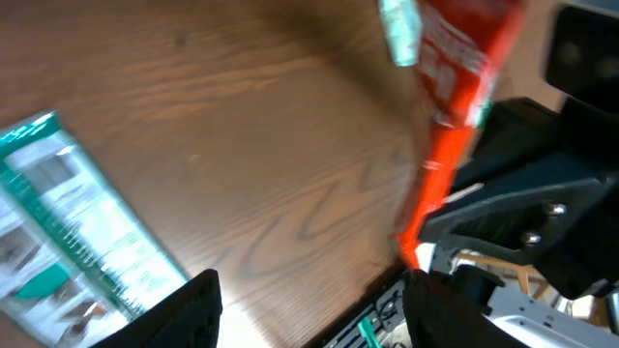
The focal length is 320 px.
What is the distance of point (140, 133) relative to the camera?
0.37 m

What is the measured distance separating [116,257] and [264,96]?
272 millimetres

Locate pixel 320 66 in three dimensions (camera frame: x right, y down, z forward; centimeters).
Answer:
(1.4, -17.1, 49.8)

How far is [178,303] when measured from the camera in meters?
0.07

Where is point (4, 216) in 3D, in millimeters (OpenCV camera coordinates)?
(-290, 39, 294)

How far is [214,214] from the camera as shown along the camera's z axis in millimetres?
411

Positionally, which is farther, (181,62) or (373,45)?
(373,45)

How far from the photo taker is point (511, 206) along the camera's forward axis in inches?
5.49

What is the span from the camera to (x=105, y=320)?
33.4cm

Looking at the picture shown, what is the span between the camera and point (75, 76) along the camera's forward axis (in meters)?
0.34

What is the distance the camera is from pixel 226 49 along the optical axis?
421mm

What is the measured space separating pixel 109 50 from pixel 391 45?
0.45 meters

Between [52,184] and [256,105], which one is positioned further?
[256,105]

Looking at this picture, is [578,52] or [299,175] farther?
[299,175]

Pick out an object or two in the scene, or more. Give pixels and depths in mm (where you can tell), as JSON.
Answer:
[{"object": "pack", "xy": [67, 232], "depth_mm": 317}, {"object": "blurred tube", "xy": [455, 106]}]

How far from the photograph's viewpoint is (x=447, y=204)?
0.465 feet

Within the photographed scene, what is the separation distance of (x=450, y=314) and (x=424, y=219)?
0.256 ft
